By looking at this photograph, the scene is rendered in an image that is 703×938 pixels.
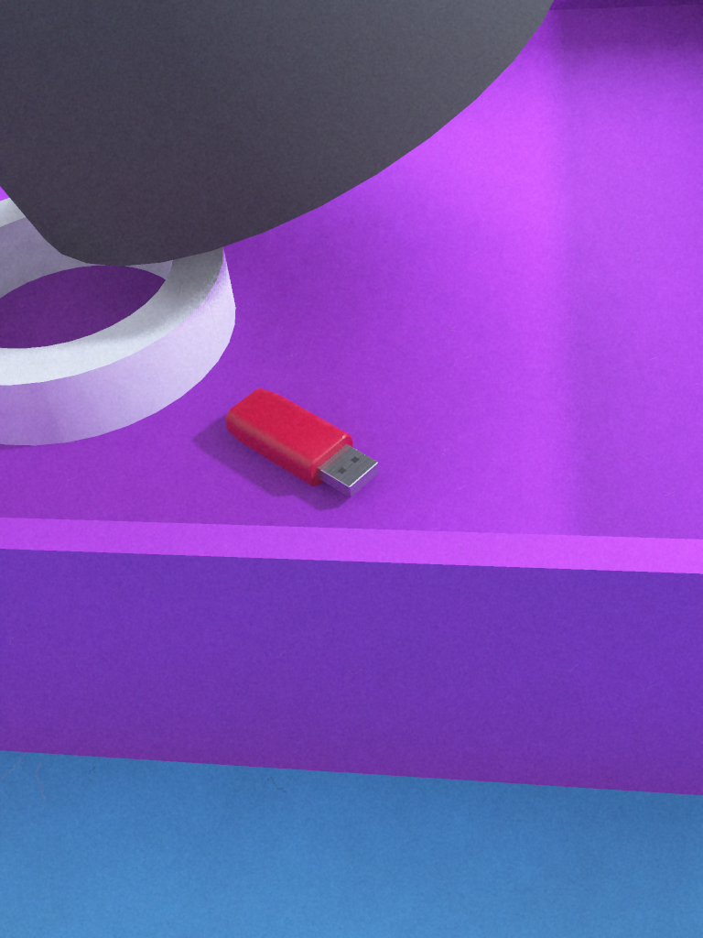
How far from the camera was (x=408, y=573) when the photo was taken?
184 mm

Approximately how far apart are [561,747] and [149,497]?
0.449ft

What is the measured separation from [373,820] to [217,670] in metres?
0.050

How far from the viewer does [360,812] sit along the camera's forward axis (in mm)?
231

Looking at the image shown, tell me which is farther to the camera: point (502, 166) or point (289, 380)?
point (502, 166)

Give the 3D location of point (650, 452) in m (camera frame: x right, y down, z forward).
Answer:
(0.083, -0.004, 0.294)

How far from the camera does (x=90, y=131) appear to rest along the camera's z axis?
26.9 cm

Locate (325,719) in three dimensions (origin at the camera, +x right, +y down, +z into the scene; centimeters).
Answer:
(-0.5, 5.2, 22.2)

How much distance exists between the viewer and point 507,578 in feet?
0.597

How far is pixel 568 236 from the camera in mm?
369

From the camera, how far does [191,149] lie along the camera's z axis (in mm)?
269

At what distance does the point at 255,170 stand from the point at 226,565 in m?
0.127

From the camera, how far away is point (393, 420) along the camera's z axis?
0.312 m

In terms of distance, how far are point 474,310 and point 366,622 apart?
0.173 meters

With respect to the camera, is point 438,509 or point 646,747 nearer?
point 646,747

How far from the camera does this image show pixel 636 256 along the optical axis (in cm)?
35.8

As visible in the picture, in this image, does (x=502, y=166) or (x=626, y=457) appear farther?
(x=502, y=166)
